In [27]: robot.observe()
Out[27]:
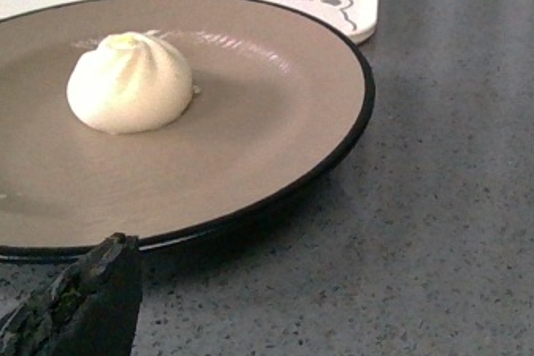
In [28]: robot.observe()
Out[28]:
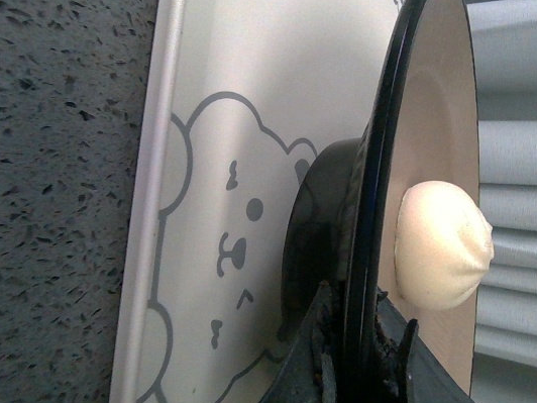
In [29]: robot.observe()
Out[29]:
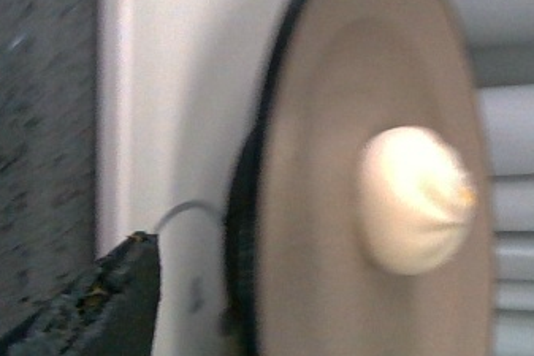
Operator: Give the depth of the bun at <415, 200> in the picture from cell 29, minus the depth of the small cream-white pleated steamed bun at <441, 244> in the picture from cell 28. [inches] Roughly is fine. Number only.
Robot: 3
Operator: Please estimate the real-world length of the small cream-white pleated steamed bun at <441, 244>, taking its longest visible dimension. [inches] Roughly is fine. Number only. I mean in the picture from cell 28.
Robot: 2
